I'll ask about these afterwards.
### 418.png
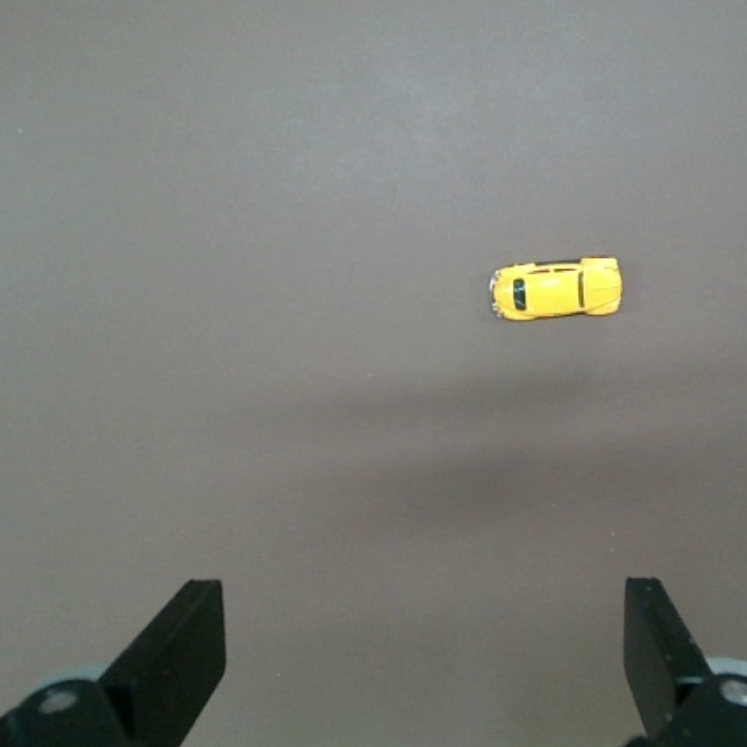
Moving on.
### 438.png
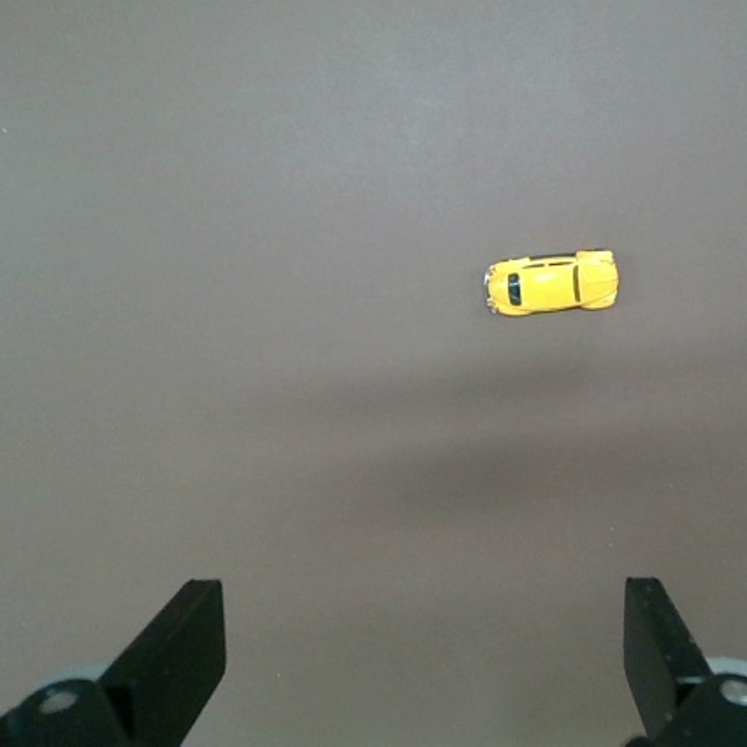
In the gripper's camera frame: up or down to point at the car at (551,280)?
up
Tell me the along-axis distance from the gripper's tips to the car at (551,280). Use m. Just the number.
0.390
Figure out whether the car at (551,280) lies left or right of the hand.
right
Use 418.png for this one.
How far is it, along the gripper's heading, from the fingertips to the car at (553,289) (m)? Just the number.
0.398
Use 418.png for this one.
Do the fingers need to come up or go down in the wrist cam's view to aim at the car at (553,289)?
up
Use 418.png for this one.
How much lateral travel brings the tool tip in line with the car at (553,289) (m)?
right: 0.077
